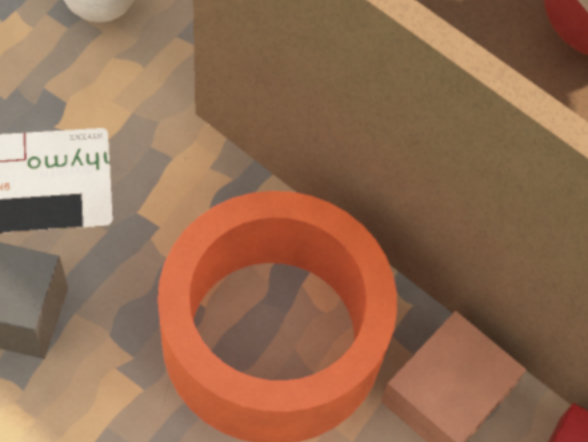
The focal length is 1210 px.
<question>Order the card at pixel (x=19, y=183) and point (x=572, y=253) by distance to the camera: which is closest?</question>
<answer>point (x=572, y=253)</answer>
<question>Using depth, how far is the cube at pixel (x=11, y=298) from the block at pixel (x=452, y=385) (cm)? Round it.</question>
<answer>20</answer>
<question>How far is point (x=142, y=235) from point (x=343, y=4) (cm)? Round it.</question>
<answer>18</answer>
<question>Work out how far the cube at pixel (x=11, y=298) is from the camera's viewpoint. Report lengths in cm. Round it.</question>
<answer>52</answer>
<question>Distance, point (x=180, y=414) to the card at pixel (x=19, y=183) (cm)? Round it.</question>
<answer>14</answer>
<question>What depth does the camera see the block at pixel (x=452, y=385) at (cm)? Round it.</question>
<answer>53</answer>
